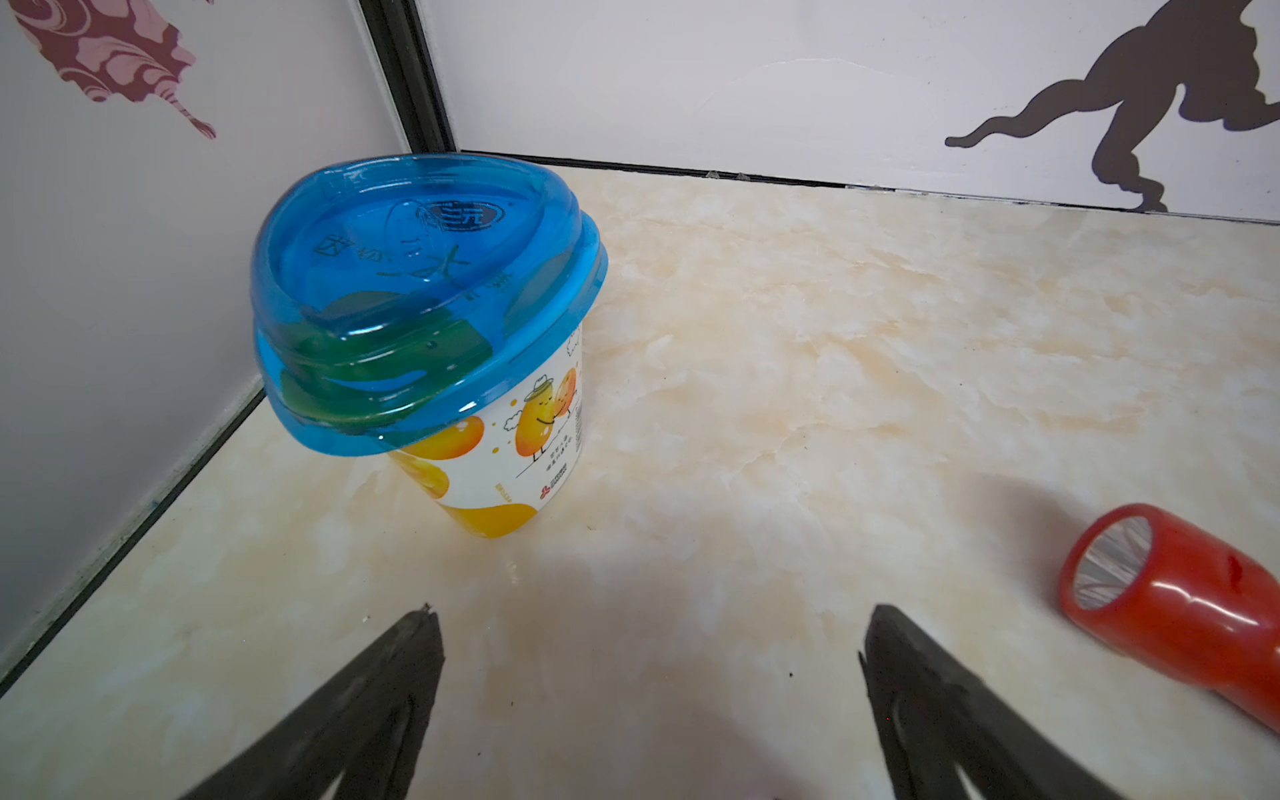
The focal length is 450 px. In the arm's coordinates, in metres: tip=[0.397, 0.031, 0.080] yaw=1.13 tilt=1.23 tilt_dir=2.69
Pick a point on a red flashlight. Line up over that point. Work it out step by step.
Red flashlight: at (1157, 587)
Going straight down, the gripper lands at: (642, 709)
Gap right in the image ≈ 0.155 m
Gap up in the image ≈ 0.021 m
Image right, in the arm's axes = (cos(yaw), sin(yaw)) = (cos(1.13), sin(1.13)) = (0.427, 0.904)
Image up, in the arm's axes = (-sin(yaw), cos(yaw)) = (-0.904, 0.427)
Move = gap right · image right + gap up · image up = 0.155 · (0.427, 0.904) + 0.021 · (-0.904, 0.427) = (0.047, 0.149) m
Goal = tip + move = (0.397, 0.031) + (0.047, 0.149) = (0.444, 0.180) m
Distance to move = √(0.047² + 0.149²) = 0.156 m
Already lined up (within 0.02 m)? 0.156 ≥ 0.02, so no
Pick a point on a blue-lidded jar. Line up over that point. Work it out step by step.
Blue-lidded jar: at (429, 265)
Going straight down, the gripper lands at: (642, 709)
Gap right in the image ≈ -0.056 m
Gap up in the image ≈ 0.072 m
Image right, in the arm's axes = (cos(yaw), sin(yaw)) = (cos(1.13), sin(1.13)) = (0.427, 0.904)
Image up, in the arm's axes = (-sin(yaw), cos(yaw)) = (-0.904, 0.427)
Move = gap right · image right + gap up · image up = -0.056 · (0.427, 0.904) + 0.072 · (-0.904, 0.427) = (-0.089, -0.020) m
Goal = tip + move = (0.397, 0.031) + (-0.089, -0.020) = (0.308, 0.011) m
Distance to move = √((-0.089)² + (-0.020)²) = 0.091 m
Already lined up (within 0.02 m)? 0.091 ≥ 0.02, so no
